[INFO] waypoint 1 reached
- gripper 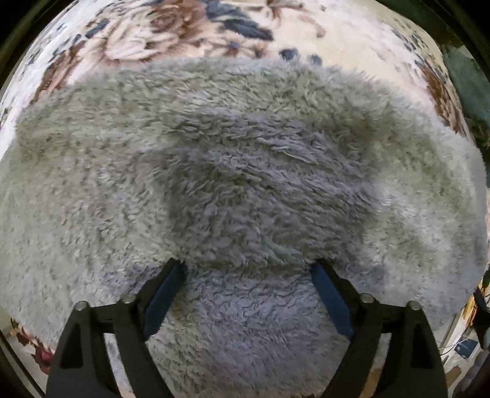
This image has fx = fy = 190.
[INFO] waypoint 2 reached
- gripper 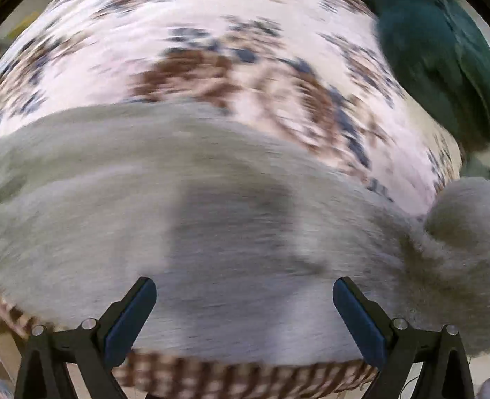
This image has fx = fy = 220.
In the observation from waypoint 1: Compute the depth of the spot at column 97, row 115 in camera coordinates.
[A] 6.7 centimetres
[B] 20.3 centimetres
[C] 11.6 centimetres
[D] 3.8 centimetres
C
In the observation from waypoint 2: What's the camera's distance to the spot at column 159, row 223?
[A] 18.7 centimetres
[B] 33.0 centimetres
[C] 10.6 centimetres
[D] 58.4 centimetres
A
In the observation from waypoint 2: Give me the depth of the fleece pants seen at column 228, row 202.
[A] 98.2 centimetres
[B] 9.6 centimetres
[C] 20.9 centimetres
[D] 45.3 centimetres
C
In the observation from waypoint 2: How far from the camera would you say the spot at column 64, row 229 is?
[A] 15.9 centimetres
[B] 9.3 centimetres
A
